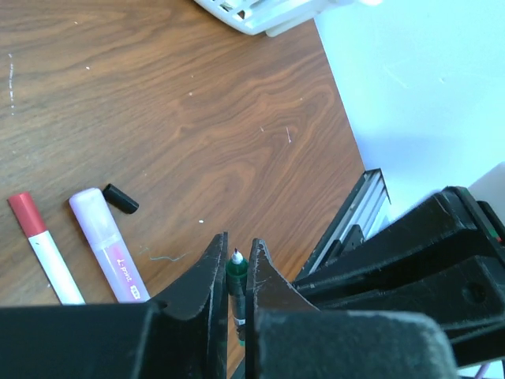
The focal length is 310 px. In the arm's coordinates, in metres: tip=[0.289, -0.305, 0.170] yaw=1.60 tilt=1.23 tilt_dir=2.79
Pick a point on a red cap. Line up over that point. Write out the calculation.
Red cap: pixel (21, 203)
Going straight down, the gripper lands at: (116, 249)
Gap right in the picture ≈ -0.065 m
Gap up in the picture ≈ 0.029 m
Picture right, in the arm's axes = (cos(yaw), sin(yaw)) = (cos(1.60), sin(1.60)) = (-0.029, 1.000)
Picture up, in the arm's axes = (-sin(yaw), cos(yaw)) = (-1.000, -0.029)
Move = gap right × picture right + gap up × picture up = -0.065 × (-0.029, 1.000) + 0.029 × (-1.000, -0.029) = (-0.027, -0.066) m
New position = tip + move = (0.289, -0.305) + (-0.027, -0.066) = (0.262, -0.371) m
Length of the move = √((-0.027)² + (-0.066)²) = 0.071 m
Lined up before the move (within 0.02 m)? 0.071 ≥ 0.02, so no
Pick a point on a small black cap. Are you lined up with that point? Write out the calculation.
Small black cap: pixel (114, 197)
Going straight down, the gripper lands at: (116, 249)
Gap right in the picture ≈ -0.003 m
Gap up in the picture ≈ 0.043 m
Picture right, in the arm's axes = (cos(yaw), sin(yaw)) = (cos(1.60), sin(1.60)) = (-0.029, 1.000)
Picture up, in the arm's axes = (-sin(yaw), cos(yaw)) = (-1.000, -0.029)
Move = gap right × picture right + gap up × picture up = -0.003 × (-0.029, 1.000) + 0.043 × (-1.000, -0.029) = (-0.043, -0.004) m
New position = tip + move = (0.289, -0.305) + (-0.043, -0.004) = (0.246, -0.309) m
Length of the move = √((-0.043)² + (-0.004)²) = 0.043 m
Lined up (within 0.02 m)? 0.043 ≥ 0.02, so no
